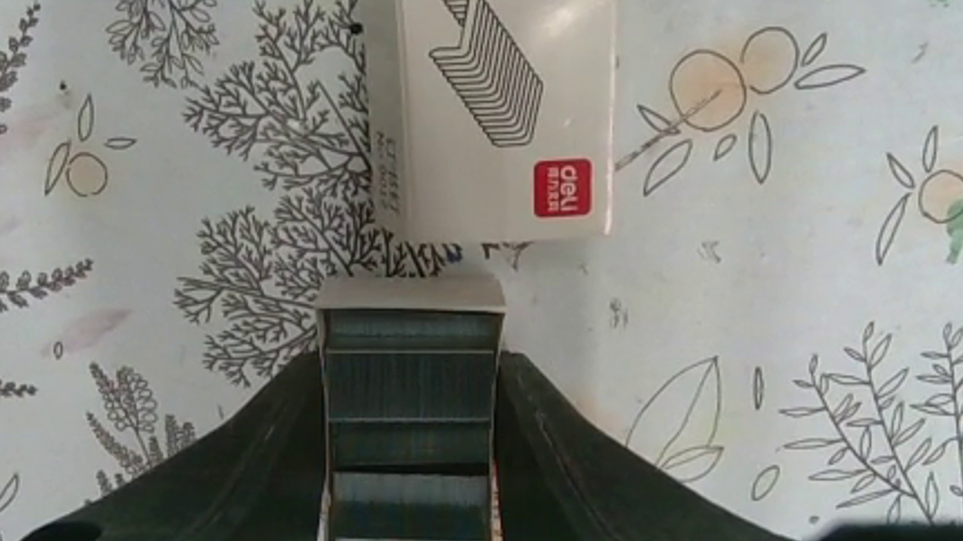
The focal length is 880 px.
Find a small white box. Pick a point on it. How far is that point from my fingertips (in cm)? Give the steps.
Where the fingertips would meet: pixel (410, 373), depth ≈ 14.9 cm
Small white box: pixel (490, 36), depth ≈ 12.2 cm
Ahead = object depth - fingertip depth = 12.2 - 14.9 = -2.7 cm
Right of the fingertips ≈ 1.1 cm
Down from the fingertips ≈ -5.0 cm
Straight-line distance = sqrt(ahead^2 + right^2 + down^2) = sqrt((-2.7)^2 + 1.1^2 + (-5.0)^2) = 5.8 cm
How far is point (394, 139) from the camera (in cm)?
13.0
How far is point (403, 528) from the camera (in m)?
0.146
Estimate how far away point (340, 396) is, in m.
0.138
